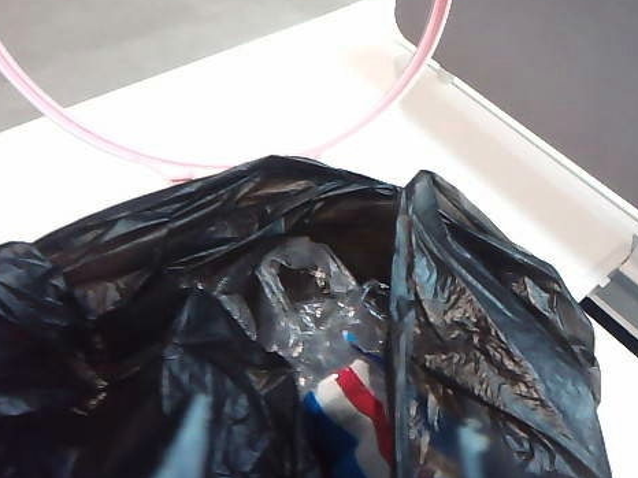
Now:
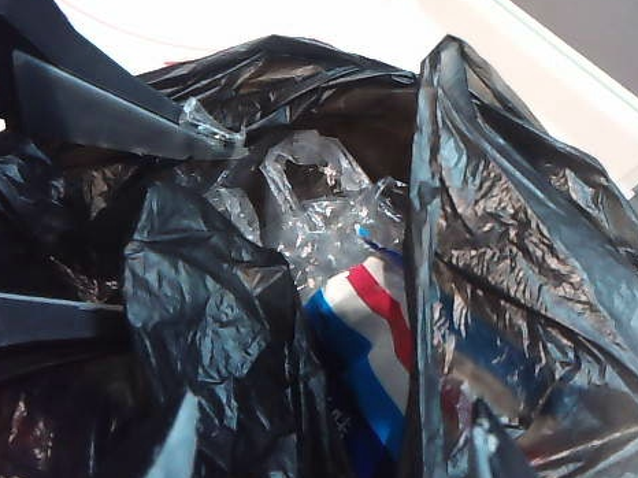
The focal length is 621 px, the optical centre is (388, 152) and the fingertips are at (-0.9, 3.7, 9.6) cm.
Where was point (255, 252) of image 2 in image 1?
[265, 357]
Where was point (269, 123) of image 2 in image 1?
[266, 234]
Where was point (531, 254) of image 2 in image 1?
[492, 357]
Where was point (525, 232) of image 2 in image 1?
[486, 338]
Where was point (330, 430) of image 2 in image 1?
out of view
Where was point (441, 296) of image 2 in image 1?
[417, 395]
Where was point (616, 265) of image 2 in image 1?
[563, 365]
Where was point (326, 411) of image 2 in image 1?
out of view
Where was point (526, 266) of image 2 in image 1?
[488, 368]
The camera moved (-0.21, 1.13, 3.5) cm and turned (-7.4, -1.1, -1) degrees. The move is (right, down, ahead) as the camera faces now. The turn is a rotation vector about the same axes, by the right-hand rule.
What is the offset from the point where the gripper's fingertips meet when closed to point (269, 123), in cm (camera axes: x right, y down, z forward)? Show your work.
Match in image 1: (266, 234)
Lens distortion: small
With the camera's turn undone = (266, 234) rotated by (7.4, 1.1, 1) degrees = (279, 151)
Shift in y = 151 - 123 = 28 px
Pixels from centre = 151 - 152 = -1 px
Depth = (focal length × move down - pixels from centre × move ahead) / shift = (621 × 1.13 - (-1) × 3.5) / 28 = (701.73 - (-3.5)) / 28 = 705.23 / 28 = 25.2 cm
Right of the camera = (x - centre x) × depth / focal length = (269 - 388) × 25.2 / 621 = -4.8 cm
Down from the camera = (y - centre y) × depth / focal length = (123 - 152) × 25.2 / 621 = -1.2 cm
Offset = (right, down, depth) - fingertips = (-4.8, -1.2, 25.2) - (-0.9, 3.7, 9.6) = (-3.9, -4.9, 15.6) cm
Would closing now pinch that exact spot? no
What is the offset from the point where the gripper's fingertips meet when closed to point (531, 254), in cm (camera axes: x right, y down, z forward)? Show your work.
Match in image 1: (492, 357)
Lens distortion: small
With the camera's turn undone = (492, 357) rotated by (7.4, 1.1, 1) degrees = (498, 274)
Shift in x = 498 - 531 = -33 px
Pixels from centre = 498 - 388 = 110 px
Depth = (focal length × move right - pixels from centre × move ahead) / shift = (621 × (-0.21) - 110 × 3.5) / (-33) = (-130.41 - 385) / (-33) = -515.41 / (-33) = 15.6 cm
Right of the camera = (x - centre x) × depth / focal length = (531 - 388) × 15.6 / 621 = 3.6 cm
Down from the camera = (y - centre y) × depth / focal length = (254 - 152) × 15.6 / 621 = 2.6 cm
Offset = (right, down, depth) - fingertips = (3.6, 2.6, 15.6) - (-0.9, 3.7, 9.6) = (4.5, -1.1, 6.0) cm
Would closing now pinch that exact spot? no
